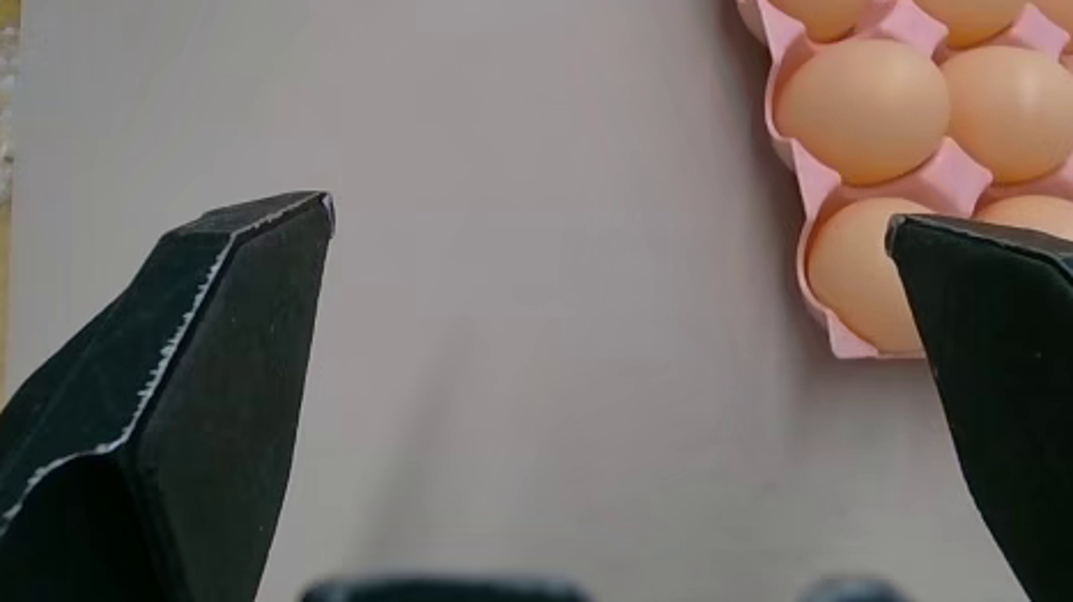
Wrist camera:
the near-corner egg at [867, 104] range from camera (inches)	9.2
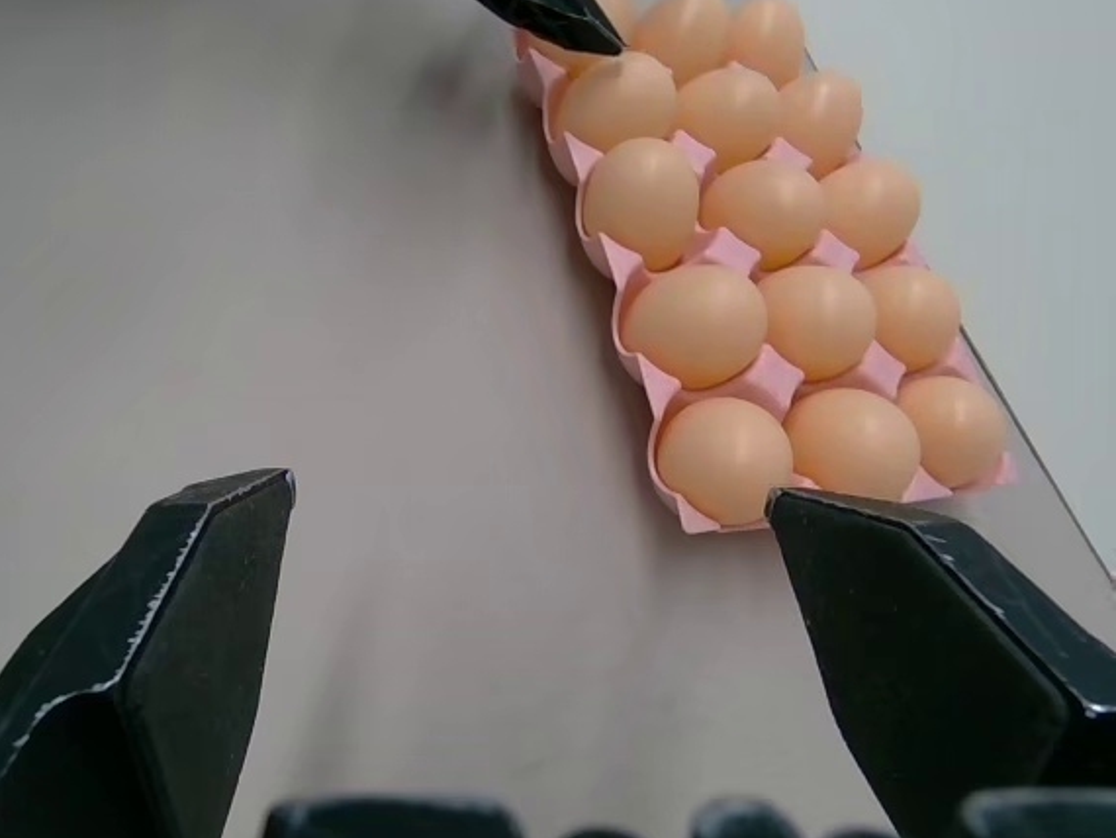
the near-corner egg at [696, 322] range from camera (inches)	9.3
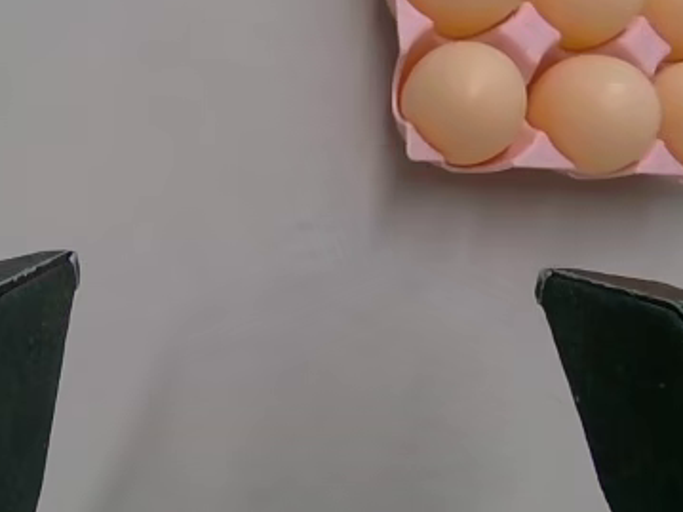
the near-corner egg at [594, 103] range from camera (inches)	9.2
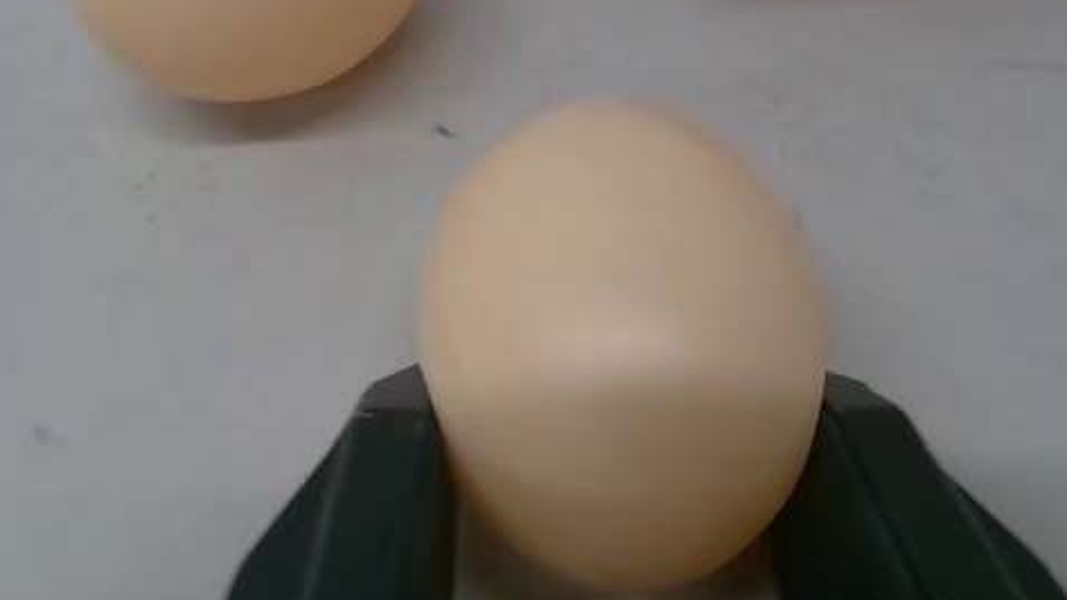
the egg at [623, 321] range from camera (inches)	2.8
